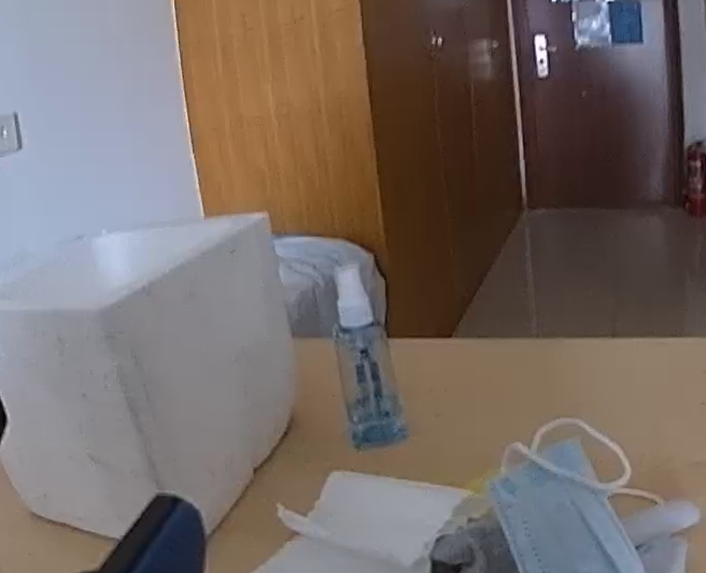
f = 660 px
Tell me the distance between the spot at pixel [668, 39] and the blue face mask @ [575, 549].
Approximately 3.988 meters.
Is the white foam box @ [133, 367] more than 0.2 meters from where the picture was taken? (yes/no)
Yes.
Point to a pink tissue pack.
No pink tissue pack in this image.
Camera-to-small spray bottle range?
Approximately 0.436 meters.
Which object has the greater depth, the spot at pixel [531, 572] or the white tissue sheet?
The white tissue sheet.
